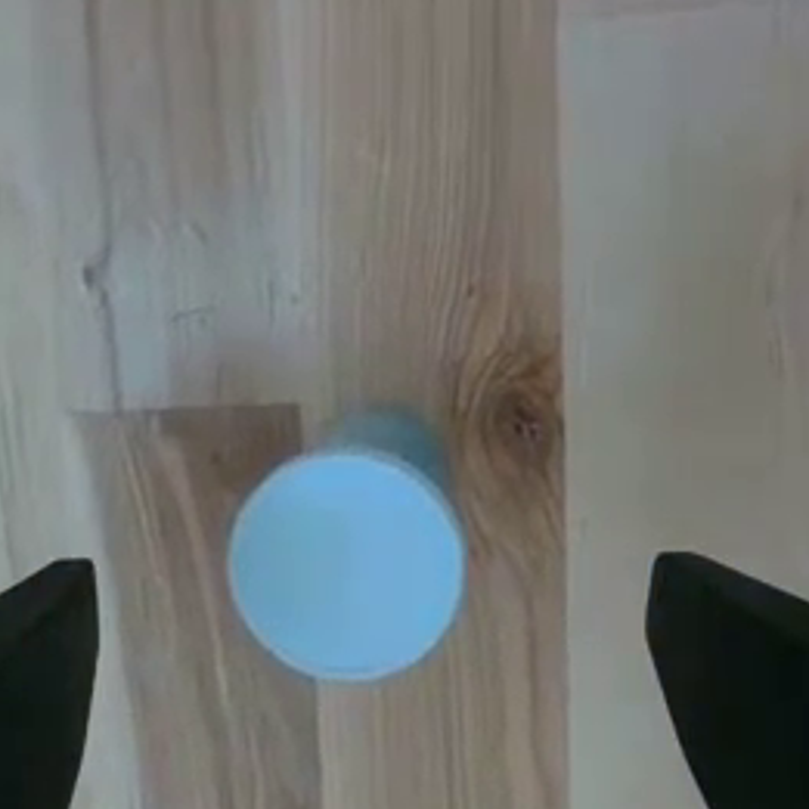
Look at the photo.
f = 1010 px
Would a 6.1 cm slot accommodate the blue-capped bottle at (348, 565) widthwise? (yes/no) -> yes
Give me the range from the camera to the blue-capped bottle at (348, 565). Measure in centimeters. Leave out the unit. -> 11.1
